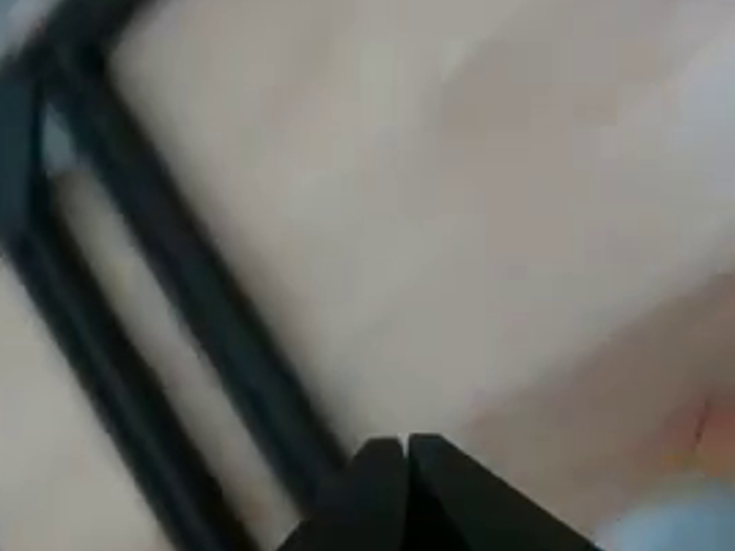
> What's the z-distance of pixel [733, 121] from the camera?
~0.255 meters
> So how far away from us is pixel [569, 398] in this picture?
~0.279 meters
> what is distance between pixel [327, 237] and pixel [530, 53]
~0.089 meters
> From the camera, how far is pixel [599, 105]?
~0.269 meters
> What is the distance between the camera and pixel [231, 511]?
~0.329 meters
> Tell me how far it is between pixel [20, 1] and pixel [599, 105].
~0.223 meters
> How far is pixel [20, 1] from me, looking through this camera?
~0.342 meters
